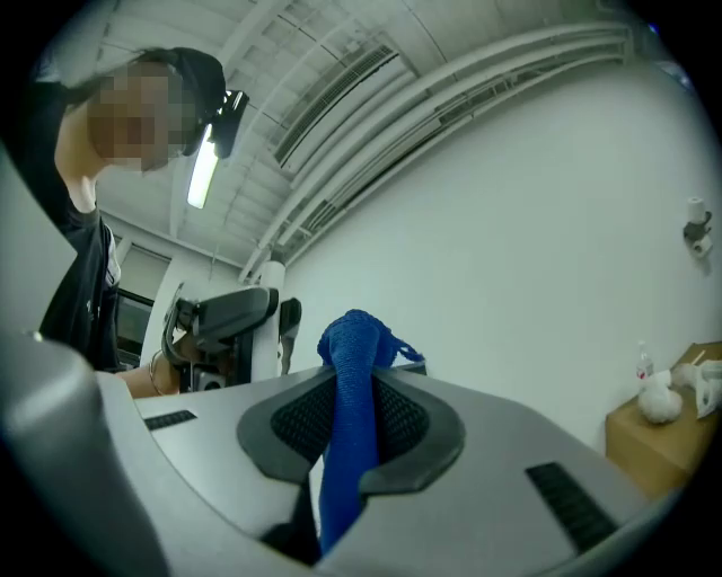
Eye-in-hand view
Along the viewing direction, how far away is pixel [351, 221]?
A: 0.77 metres B: 1.62 metres
B: 1.62 metres
what depth is pixel [269, 191] at
A: 1.66 metres B: 1.17 metres
A: 1.66 metres
How much extra depth does pixel [299, 194] have over pixel [476, 169]?
A: 0.27 metres B: 1.15 metres C: 0.55 metres D: 0.13 metres
C: 0.55 metres
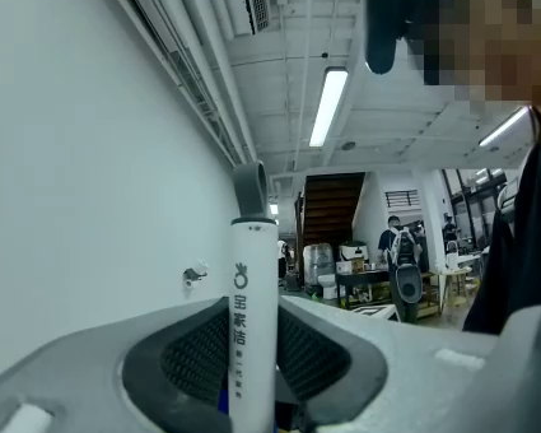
Along the viewing direction, how far away is pixel [178, 163]?
A: 1.51 metres B: 6.41 metres C: 3.11 metres D: 13.22 metres
A: 1.51 metres
what depth is pixel [421, 120] at
A: 2.43 metres B: 1.61 metres
A: 2.43 metres
